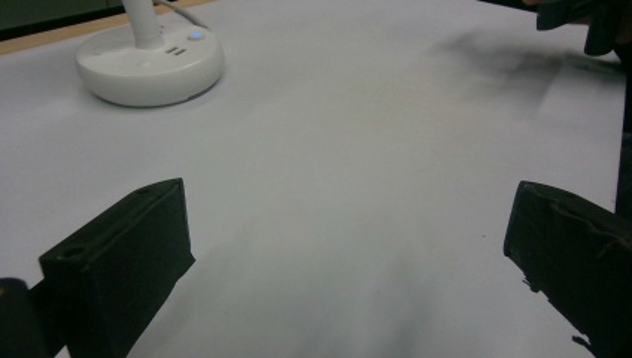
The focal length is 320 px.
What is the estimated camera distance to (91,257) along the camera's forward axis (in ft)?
0.189

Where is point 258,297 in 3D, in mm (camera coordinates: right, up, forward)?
(-27, -56, 154)

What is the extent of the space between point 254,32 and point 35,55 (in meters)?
0.223

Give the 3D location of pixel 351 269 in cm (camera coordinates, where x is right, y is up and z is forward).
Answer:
(1.8, -4.6, 16.7)

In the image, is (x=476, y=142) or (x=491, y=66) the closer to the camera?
(x=476, y=142)

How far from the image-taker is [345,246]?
0.581 ft

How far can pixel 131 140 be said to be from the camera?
0.232m

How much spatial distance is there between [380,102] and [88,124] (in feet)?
0.774

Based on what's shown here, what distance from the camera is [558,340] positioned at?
0.147m

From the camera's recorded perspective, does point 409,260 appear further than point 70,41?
No

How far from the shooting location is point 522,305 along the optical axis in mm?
158

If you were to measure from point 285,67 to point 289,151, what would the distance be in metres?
0.133

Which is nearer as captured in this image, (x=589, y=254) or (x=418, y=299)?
(x=589, y=254)

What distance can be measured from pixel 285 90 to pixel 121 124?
0.136 meters

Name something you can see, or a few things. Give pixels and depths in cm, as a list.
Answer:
- blue-lit button [196,33]: 29.6 cm

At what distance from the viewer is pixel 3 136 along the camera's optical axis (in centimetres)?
22.8

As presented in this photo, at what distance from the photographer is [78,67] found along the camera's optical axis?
0.828 feet

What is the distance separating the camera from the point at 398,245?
7.07 inches
